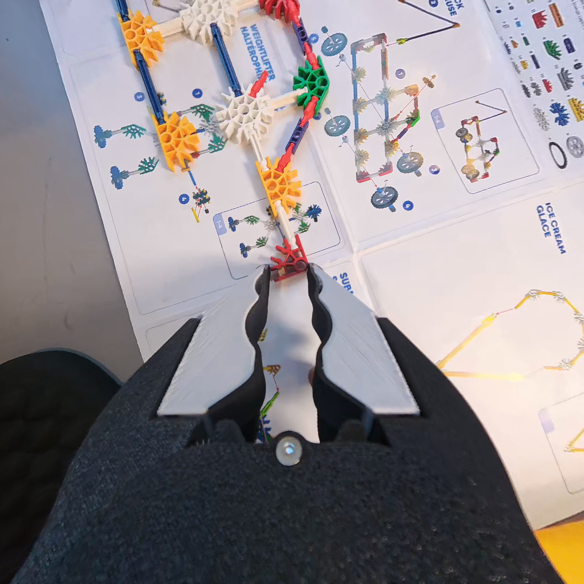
Give me the range from the camera to the spot at 38,512. Use a full sentence. Seen from the camera, the spot at 38,512 lies at a depth of 12.5 centimeters.
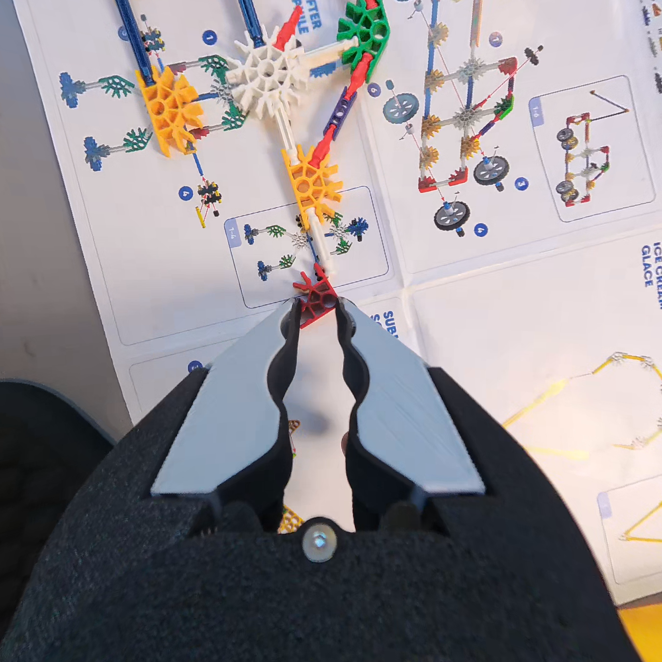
Give me the range from the camera to the spot at 271,110. Use a full sentence. Seen from the camera, the spot at 271,110 lies at a depth of 15.0 centimeters.
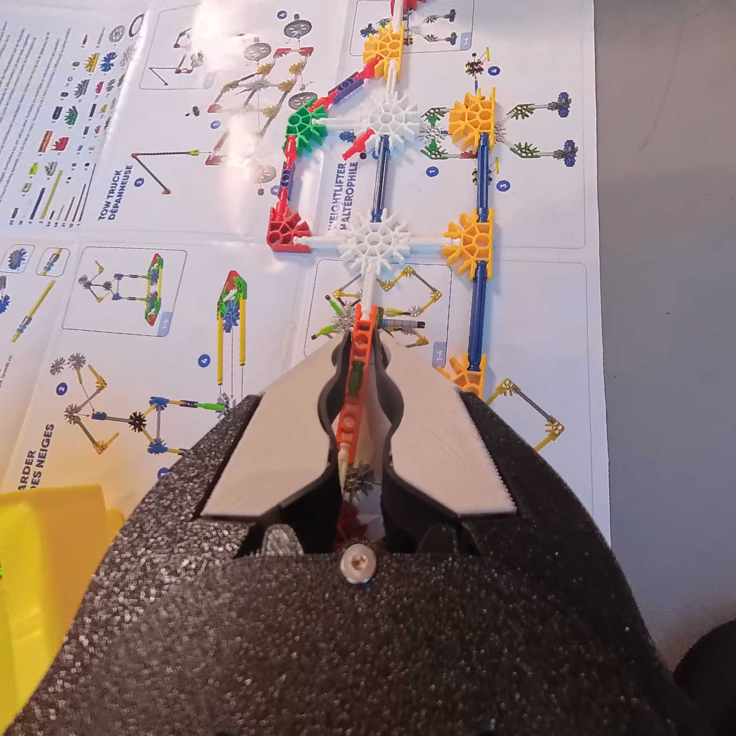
Give me the range from the camera to the spot at 579,135. Use a full sentence. Seen from the camera, the spot at 579,135 lies at a depth of 16.3 centimeters.
